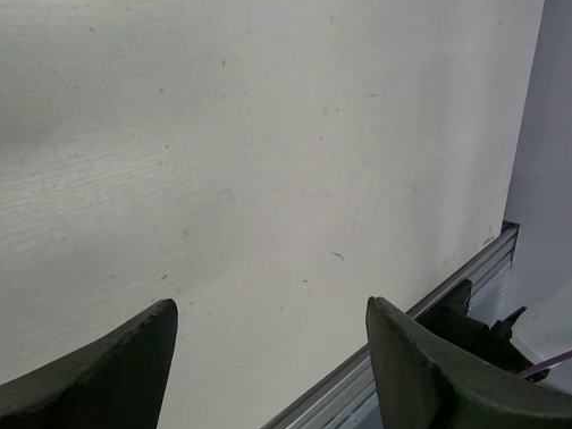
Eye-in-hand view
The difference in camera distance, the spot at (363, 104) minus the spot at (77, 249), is 142 millimeters.
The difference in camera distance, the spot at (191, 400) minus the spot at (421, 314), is -253 millimeters.
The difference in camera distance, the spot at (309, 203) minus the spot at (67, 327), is 118 millimeters.
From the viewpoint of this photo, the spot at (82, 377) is 83 millimeters away.
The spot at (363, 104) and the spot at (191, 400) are 269 millimeters apart.
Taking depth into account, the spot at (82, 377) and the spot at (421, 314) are 542 millimeters apart.
